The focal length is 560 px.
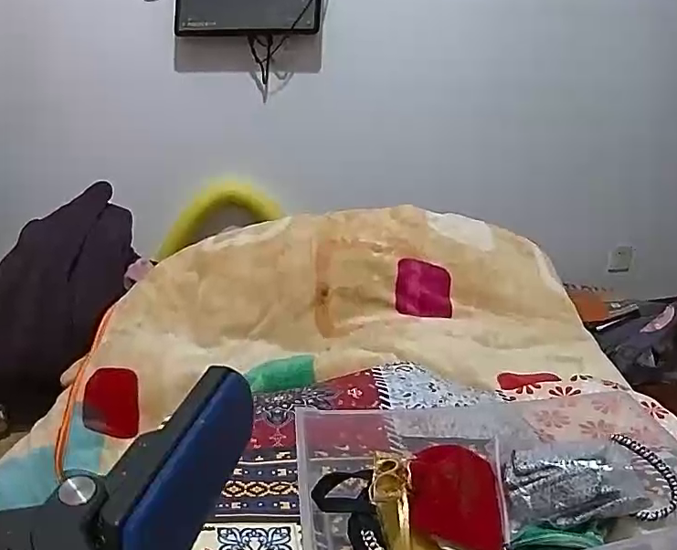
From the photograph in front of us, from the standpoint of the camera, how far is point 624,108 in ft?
5.173

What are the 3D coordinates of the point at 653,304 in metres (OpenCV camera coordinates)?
(0.896, 0.103, 1.435)

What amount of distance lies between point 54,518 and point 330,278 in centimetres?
72.6

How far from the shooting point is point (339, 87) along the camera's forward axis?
4.930ft

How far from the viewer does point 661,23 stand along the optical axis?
4.840ft

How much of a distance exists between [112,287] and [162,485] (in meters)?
0.839

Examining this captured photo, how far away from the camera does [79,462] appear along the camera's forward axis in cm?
58.1

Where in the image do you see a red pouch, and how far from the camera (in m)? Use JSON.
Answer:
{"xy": [460, 495], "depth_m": 0.291}

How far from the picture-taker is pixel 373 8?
1.426 meters

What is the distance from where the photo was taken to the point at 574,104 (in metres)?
1.563

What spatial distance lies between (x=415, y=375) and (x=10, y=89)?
1.502 metres

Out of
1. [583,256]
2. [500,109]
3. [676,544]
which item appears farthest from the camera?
[583,256]

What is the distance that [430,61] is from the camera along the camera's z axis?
1.493 metres

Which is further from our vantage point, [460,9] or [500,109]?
[500,109]

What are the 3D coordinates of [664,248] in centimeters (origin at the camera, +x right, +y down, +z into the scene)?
(116.7, -8.0, 178.1)

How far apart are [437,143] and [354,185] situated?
0.271m

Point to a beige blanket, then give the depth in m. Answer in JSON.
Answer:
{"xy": [341, 299], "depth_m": 0.788}

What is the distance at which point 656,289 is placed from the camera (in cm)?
184.0

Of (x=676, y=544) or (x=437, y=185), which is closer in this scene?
(x=676, y=544)
